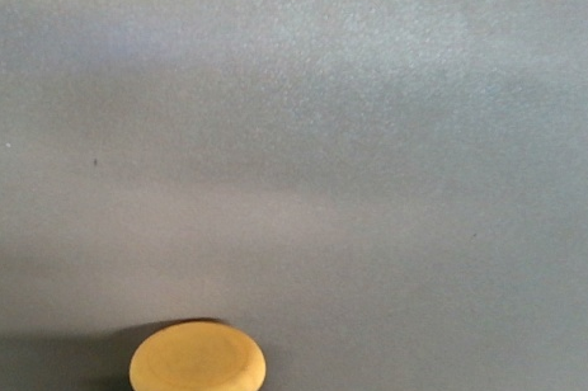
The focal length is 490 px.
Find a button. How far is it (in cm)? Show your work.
Location: (196, 373)
Endpoints: (130, 368), (266, 368)
Span in pixels = 266 - 130 = 136 px
Physical span ≈ 3.8 cm
Distance from the camera = focal length * physical span / span in pixels = 490 * 3.8 / 136 = 13.7 cm
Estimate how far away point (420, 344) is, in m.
0.176
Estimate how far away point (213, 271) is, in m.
0.151
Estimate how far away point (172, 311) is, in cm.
15.4
